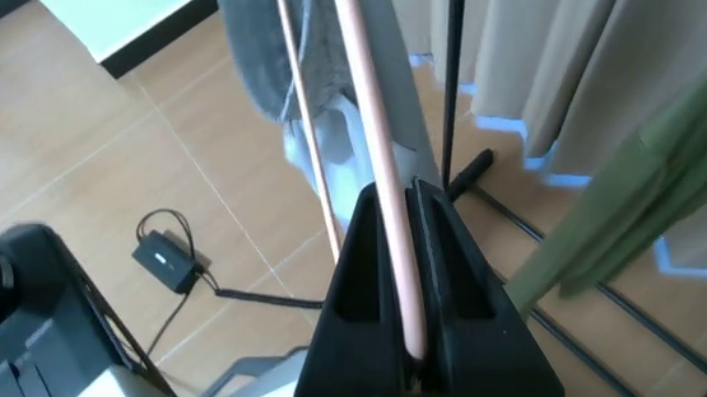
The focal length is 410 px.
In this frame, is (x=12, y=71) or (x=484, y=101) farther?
(x=12, y=71)

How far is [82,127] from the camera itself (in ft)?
5.342

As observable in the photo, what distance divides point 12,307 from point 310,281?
0.797 m

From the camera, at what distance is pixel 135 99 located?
161.5cm

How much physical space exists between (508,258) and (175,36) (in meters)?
1.535

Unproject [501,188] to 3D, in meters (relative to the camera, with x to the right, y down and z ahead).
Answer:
(0.379, -0.024, 1.043)

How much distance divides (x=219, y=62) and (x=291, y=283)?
2.919 feet

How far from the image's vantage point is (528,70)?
81.4cm

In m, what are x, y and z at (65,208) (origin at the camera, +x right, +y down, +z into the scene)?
(-1.012, 0.035, 1.490)

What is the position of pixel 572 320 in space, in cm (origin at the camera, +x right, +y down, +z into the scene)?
(51.8, 28.7, 94.3)

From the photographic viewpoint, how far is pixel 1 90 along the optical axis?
1.833 metres

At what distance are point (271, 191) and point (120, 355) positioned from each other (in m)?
0.942

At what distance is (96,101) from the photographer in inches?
65.63

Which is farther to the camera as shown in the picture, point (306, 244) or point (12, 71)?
point (12, 71)

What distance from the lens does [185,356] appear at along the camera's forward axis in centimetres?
117.7

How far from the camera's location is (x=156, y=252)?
4.160ft

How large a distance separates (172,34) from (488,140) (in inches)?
52.43

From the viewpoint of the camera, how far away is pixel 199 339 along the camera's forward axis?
46.70 inches

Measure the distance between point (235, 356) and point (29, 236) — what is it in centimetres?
79.2

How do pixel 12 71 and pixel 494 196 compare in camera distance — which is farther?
pixel 12 71

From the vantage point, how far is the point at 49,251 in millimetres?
442
